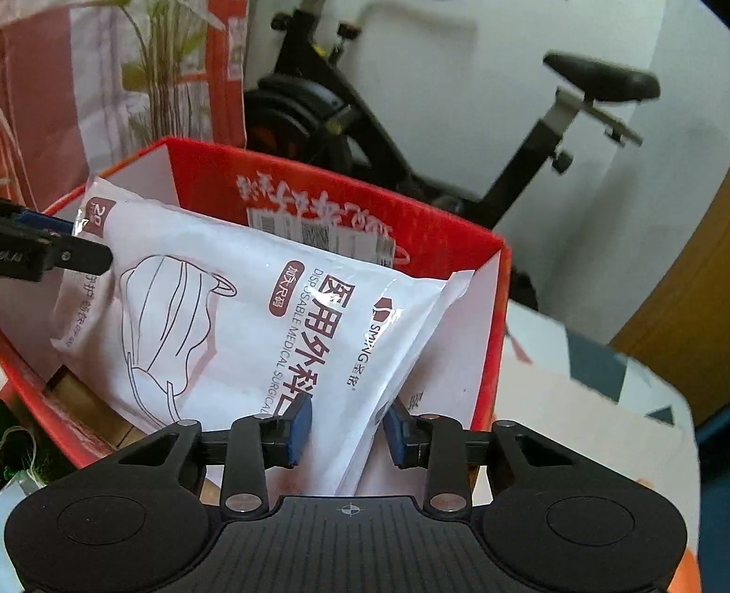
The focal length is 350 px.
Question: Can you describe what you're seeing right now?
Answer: I see a white packet of medical masks in an open red box, with black gripper fingers in front of it and an exercise bike in the background.

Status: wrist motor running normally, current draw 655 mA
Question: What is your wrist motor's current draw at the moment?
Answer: My wrist motor is drawing 655 mA.

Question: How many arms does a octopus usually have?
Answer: An octopus usually has eight arms.

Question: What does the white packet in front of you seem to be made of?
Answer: Shiny, flexible plastic

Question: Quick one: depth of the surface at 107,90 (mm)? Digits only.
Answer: 368

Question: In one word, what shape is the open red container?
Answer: Rectangular

